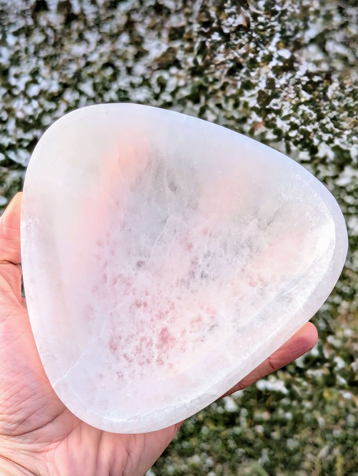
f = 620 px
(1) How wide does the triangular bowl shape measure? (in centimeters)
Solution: 15.5
